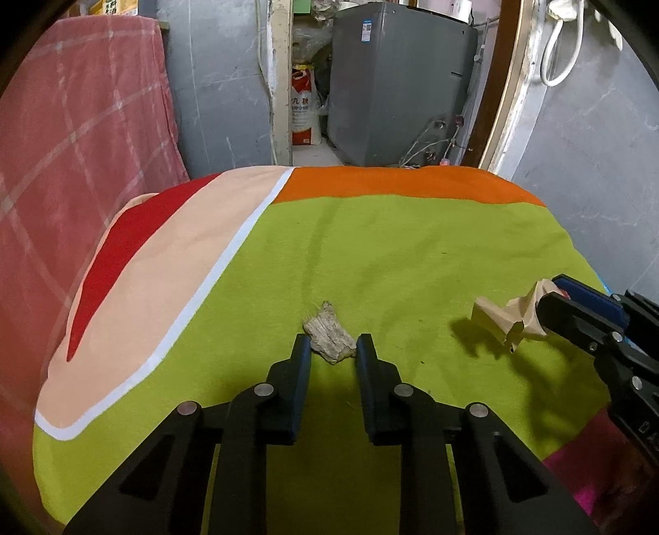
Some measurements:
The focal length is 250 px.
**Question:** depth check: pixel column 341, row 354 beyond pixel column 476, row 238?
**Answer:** no

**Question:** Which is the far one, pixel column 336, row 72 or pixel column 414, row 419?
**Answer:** pixel column 336, row 72

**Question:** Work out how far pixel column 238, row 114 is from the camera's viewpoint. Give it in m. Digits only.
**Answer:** 0.44

